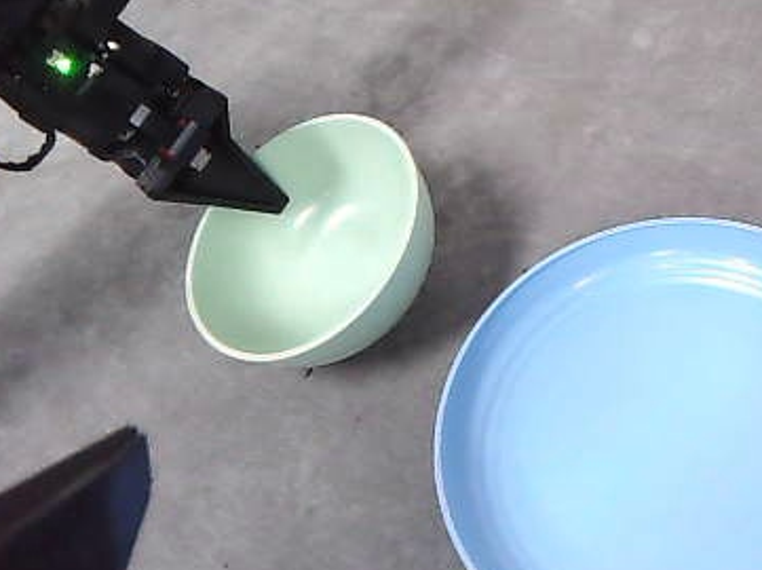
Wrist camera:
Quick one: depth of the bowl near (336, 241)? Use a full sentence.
The camera is separated from the bowl by 20.4 inches.
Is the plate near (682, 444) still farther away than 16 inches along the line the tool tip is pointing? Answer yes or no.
No.
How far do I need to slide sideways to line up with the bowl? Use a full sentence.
Measured sideways from the fingers, the position of the bowl is 3.5 inches to the left.
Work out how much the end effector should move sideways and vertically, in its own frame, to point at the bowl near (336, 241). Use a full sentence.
The alignment correction needed for the bowl near (336, 241) in the gripper frame is 3.5 inches to the left and 4.8 inches down.
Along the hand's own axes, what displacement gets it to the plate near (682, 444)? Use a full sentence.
Measured from the fingertips in the end effector's frame, the plate near (682, 444) lies 3.0 inches to the right, 6.3 inches down and 9.3 inches forward.
